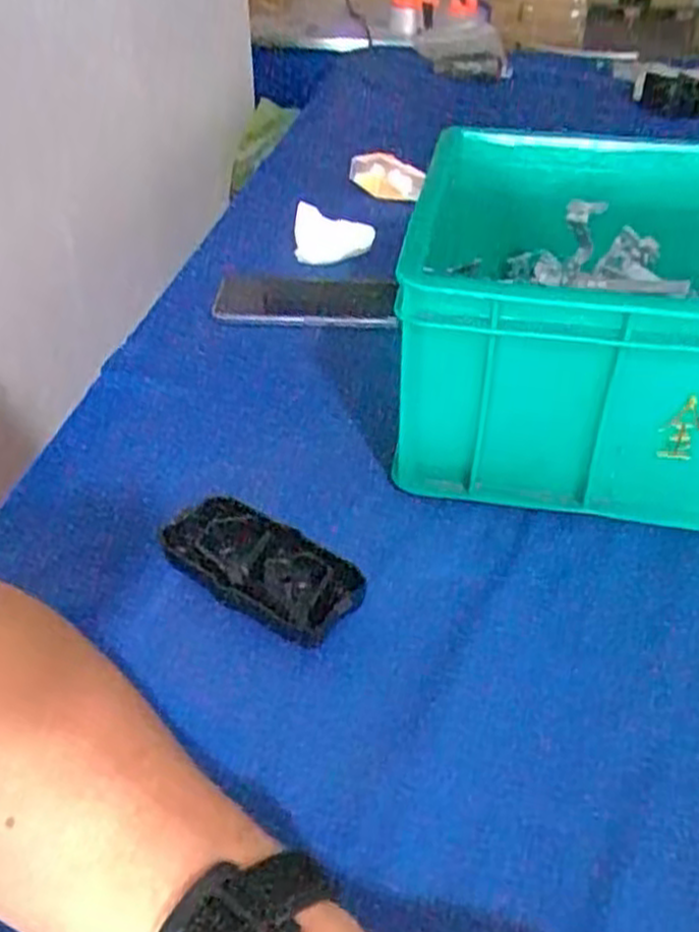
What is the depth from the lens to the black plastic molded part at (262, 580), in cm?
42.8
